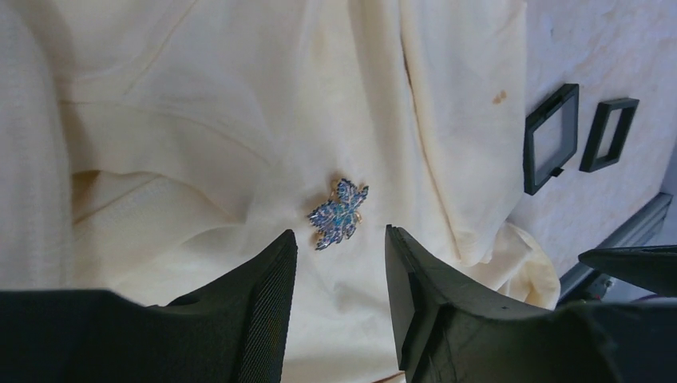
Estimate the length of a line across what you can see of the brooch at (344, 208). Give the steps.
Physical size ≈ 3.9 cm
Endpoints: (317, 241), (363, 186)
Size in the image = √((363 − 317)² + (241 − 186)²) = 72 px
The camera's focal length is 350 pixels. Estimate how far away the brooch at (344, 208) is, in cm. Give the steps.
Depth = focal length × physical size / size in the image = 350 × 3.9 / 72 = 19.0 cm
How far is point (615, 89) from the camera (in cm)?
33.6
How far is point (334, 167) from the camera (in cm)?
17.5
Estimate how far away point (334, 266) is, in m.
0.200
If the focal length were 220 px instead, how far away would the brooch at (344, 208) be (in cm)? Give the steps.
Depth = focal length × physical size / size in the image = 220 × 3.9 / 72 = 11.9 cm
